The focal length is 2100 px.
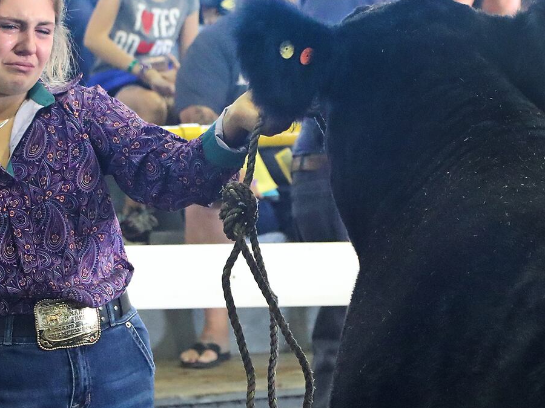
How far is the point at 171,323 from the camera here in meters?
10.0

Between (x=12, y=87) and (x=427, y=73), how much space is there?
0.72m

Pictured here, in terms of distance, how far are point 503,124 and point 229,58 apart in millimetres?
5267

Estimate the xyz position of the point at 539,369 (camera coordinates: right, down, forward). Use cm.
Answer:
(29, 18, 225)

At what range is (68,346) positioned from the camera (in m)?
3.54

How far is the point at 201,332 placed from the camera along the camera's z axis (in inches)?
393

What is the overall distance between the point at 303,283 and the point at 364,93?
9.94ft

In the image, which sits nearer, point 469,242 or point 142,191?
point 469,242

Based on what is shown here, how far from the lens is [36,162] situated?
363 cm

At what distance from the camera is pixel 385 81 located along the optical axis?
145 inches

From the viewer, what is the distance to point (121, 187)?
4035 millimetres

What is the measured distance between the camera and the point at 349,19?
390cm

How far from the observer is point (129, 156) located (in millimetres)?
3804

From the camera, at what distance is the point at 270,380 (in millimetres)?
4177

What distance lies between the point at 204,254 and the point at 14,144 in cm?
300

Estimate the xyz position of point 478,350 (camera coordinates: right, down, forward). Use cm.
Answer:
(25, 18, 255)

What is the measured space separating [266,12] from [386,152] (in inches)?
12.8

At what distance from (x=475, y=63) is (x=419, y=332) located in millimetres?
873

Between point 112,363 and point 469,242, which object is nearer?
point 469,242

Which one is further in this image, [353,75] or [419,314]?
[353,75]

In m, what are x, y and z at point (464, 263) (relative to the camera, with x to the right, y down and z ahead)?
(0.26, 0.08, 2.82)
